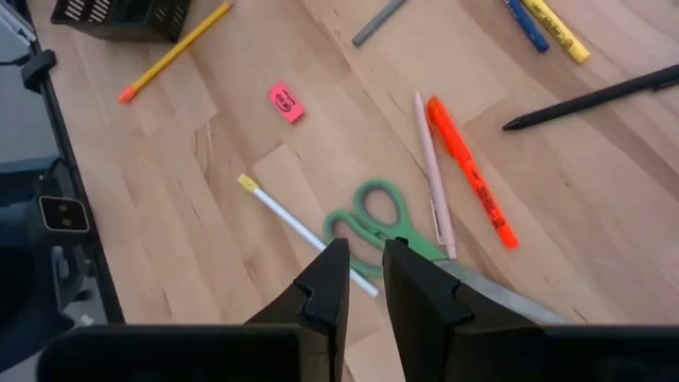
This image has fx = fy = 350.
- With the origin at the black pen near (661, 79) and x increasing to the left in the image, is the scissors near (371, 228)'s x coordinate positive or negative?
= positive
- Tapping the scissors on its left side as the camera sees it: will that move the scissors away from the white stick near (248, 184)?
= yes
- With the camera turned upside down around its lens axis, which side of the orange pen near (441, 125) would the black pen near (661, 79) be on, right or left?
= left
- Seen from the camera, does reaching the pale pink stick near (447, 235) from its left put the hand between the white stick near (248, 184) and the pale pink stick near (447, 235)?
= yes
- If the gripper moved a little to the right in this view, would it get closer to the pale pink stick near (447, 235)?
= yes
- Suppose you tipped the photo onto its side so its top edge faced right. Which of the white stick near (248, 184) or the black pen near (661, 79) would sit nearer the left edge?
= the white stick
